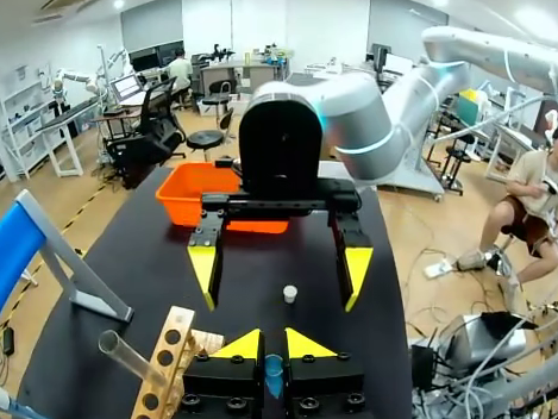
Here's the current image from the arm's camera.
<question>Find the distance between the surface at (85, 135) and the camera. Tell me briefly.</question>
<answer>I'd estimate 3.52 m.</answer>
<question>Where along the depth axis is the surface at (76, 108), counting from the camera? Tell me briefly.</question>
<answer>2.24 m, roughly.</answer>
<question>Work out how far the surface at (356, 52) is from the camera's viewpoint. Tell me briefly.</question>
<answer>I'd say 4.11 m.</answer>
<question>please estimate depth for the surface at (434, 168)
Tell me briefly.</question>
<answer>Close to 2.56 m.</answer>
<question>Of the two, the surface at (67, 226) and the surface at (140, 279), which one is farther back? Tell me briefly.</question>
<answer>The surface at (67, 226), I'd say.</answer>
